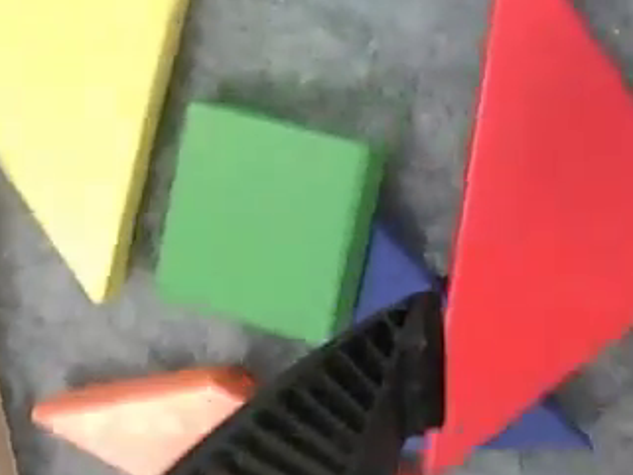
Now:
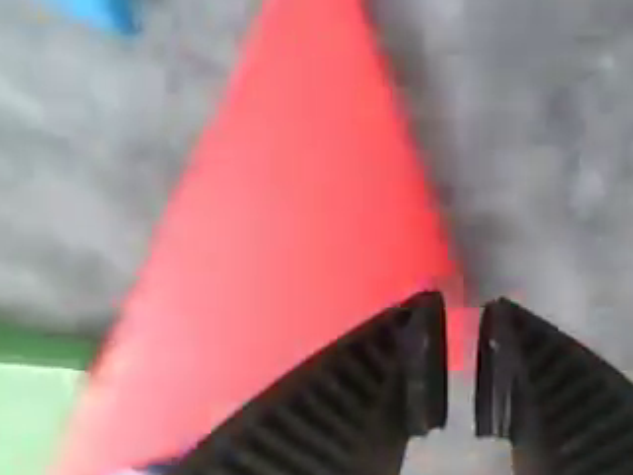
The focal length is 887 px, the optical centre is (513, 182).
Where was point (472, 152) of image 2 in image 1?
out of view
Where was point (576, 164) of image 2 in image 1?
out of view
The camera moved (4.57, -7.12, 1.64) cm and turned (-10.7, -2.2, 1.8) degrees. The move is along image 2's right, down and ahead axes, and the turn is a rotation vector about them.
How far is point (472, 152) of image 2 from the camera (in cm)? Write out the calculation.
In image 1: out of view, so can't triangulate
Depth ≈ 13.3 cm
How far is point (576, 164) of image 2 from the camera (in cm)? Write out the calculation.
In image 1: out of view, so can't triangulate
Depth ≈ 13.3 cm
